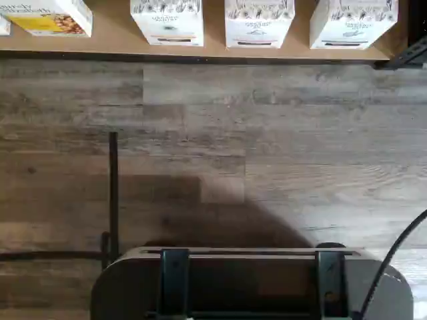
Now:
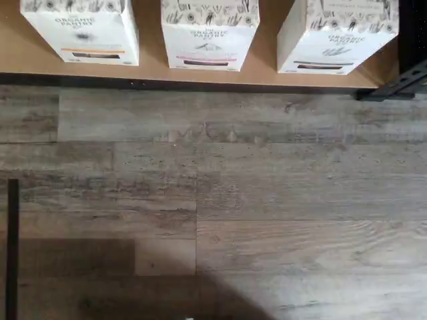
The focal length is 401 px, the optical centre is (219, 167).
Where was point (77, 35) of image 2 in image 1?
[164, 27]
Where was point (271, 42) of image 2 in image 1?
[305, 24]
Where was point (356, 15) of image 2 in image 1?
[365, 8]
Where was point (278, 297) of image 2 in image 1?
[307, 221]
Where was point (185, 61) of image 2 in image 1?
[238, 42]
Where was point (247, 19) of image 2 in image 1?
[286, 13]
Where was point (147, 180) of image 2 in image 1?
[208, 133]
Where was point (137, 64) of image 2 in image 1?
[202, 45]
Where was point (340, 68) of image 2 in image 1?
[358, 45]
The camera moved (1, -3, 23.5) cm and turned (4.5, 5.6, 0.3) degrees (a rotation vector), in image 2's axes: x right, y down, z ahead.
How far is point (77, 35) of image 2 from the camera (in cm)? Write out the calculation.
In image 1: (164, 27)
Lens distortion: small
Without the rotation = (164, 27) rotated by (-4.5, -5.6, -0.3) degrees = (125, 60)
Disparity in x = 125 - 77 = 48 px
Pixels from centre = 125 - 219 = -94 px
Depth = (focal length · move right - pixels from centre · move ahead) / disparity = (401 · 1 - (-94) · 23.5) / 48 = (401 - (-2209)) / 48 = 2610 / 48 = 54.4 cm
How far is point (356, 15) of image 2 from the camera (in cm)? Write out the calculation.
In image 1: (365, 8)
Lens distortion: small
Without the rotation = (365, 8) rotated by (-4.5, -5.6, -0.3) degrees = (318, 47)
Disparity in x = 318 - 356 = -38 px
Pixels from centre = 318 - 219 = 99 px
Depth = (focal length · move right - pixels from centre · move ahead) / disparity = (401 · 1 - 99 · 23.5) / (-38) = (401 - 2326.5) / (-38) = -1925.5 / (-38) = 50.7 cm
